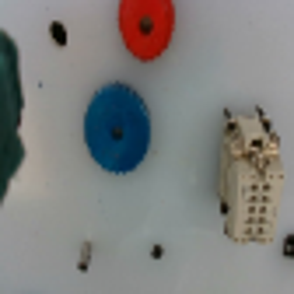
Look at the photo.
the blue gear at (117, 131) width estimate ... 8.0 centimetres
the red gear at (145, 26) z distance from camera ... 27.6 centimetres
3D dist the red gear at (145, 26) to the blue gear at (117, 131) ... 13.0 centimetres
